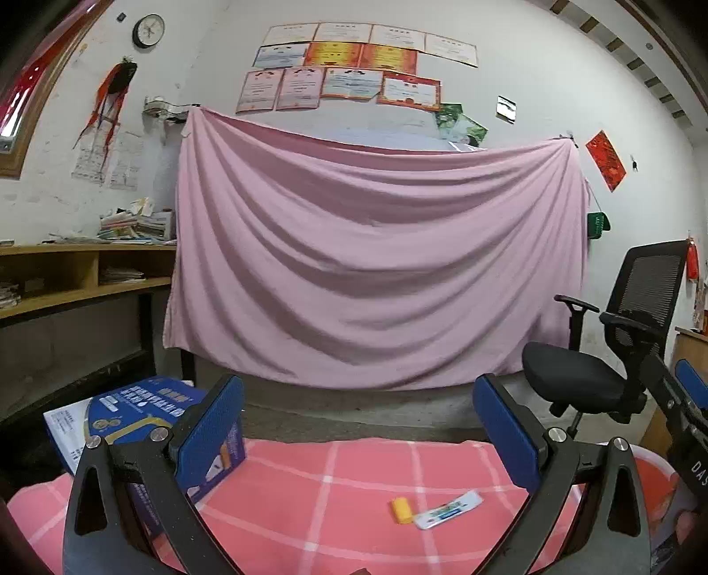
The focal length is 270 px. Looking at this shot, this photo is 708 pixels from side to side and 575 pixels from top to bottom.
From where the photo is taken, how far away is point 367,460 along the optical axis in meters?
0.283

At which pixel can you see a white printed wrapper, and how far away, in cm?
(447, 509), 20.2 cm

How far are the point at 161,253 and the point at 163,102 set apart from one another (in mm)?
780

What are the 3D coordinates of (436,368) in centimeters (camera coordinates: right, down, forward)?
(31.3, 27.1, 99.1)

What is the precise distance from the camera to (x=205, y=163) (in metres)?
0.874

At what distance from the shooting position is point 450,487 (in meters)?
0.238

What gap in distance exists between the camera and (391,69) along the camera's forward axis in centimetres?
89.9

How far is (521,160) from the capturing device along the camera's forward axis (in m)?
0.905

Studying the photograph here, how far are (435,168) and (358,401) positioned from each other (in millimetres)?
995

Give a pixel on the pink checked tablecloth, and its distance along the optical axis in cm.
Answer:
[354, 486], 23.6 cm

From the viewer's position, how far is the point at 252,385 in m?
1.089

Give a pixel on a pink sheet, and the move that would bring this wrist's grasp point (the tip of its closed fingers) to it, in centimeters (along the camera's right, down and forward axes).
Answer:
(376, 265), offset (7.5, -15.0, 81.1)

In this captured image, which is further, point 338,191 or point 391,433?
point 391,433

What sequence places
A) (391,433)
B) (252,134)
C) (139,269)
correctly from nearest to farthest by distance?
1. (139,269)
2. (252,134)
3. (391,433)

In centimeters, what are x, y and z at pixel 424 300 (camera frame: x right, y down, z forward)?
(25.2, 1.0, 96.9)

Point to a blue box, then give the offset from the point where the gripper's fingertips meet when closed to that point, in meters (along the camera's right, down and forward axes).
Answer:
(146, 416), offset (-0.185, 0.070, 0.040)

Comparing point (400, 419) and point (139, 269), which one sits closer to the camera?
point (139, 269)

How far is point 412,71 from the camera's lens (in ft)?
2.944

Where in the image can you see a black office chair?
[620, 354]

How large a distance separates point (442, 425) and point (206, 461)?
1.245m

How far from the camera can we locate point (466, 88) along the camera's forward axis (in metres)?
0.899

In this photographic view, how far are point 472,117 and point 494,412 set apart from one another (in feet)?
4.173
